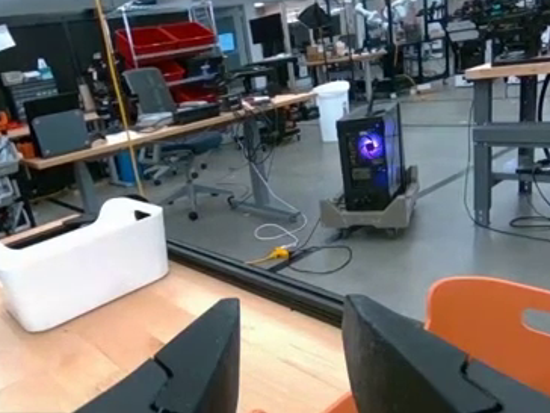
How far does the camera sit from the spot at pixel 71,64? Measure in m. Use a full sentence.
The depth of the spot at pixel 71,64 is 4.73 m.
how about the spot at pixel 224,375, is it farther than 0.053 m from the camera
Return a boolean.
true
Which one is more distant from the lens: the spot at pixel 198,183 or the spot at pixel 265,15? Use a full sentence.
Of the spot at pixel 198,183 and the spot at pixel 265,15, the more remote from the camera is the spot at pixel 265,15.
Camera distance of the spot at pixel 549,227? Measure in m. Use a full sentence.
The distance from the camera to the spot at pixel 549,227 is 2.57 m.
How much further from the camera does the spot at pixel 517,133 appear to be than the spot at pixel 88,263? Measure in m. Use a full sentence.
The spot at pixel 517,133 is more remote from the camera than the spot at pixel 88,263 by 1.87 m.
